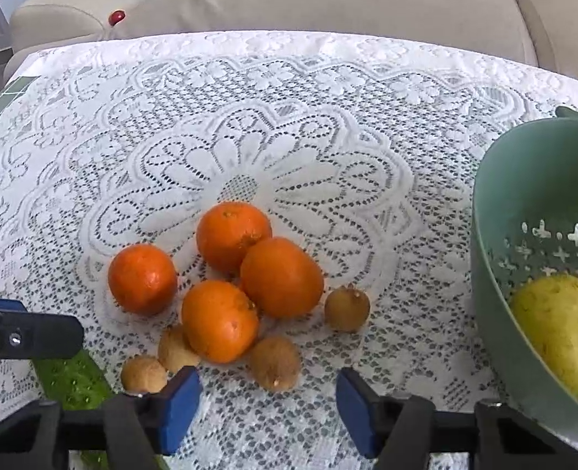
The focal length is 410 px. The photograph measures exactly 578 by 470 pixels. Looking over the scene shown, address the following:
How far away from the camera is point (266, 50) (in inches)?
18.17

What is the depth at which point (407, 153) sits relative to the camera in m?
0.324

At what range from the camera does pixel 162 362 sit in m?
0.218

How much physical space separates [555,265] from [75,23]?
0.884 metres

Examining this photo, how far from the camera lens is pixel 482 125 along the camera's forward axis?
1.113 feet

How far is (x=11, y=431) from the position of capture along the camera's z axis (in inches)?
2.56

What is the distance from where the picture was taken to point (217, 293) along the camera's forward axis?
0.213 metres

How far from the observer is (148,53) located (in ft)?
1.682

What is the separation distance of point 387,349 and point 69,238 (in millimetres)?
260

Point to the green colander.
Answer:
[550, 166]

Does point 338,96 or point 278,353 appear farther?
point 338,96

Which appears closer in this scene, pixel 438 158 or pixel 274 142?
pixel 438 158

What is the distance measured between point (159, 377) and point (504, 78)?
0.438 meters

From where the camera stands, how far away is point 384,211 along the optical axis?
0.286 metres

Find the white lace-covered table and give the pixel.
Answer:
(330,89)

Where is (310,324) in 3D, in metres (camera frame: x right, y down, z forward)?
(0.013, 0.052, 0.239)

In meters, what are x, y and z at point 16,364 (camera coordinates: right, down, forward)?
(-0.197, 0.089, 0.240)

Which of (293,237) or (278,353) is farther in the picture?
(293,237)

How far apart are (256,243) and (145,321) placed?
0.092 m
